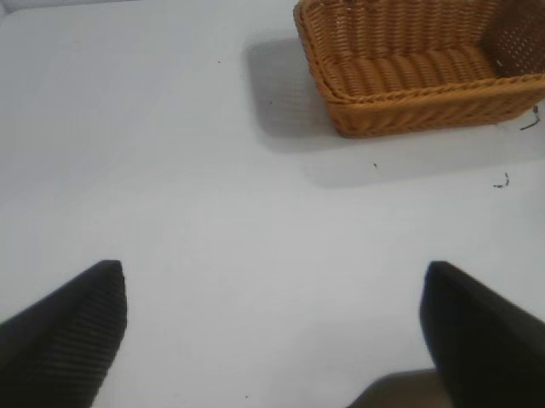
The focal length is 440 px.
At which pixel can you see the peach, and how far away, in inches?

No peach visible

For this image, determine the depth of the spot at pixel 240,284. (in inches)

14.0 inches

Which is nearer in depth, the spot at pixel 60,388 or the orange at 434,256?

Orange not visible

What is the distance between the camera and the spot at pixel 368,238, in inches?

14.9 inches

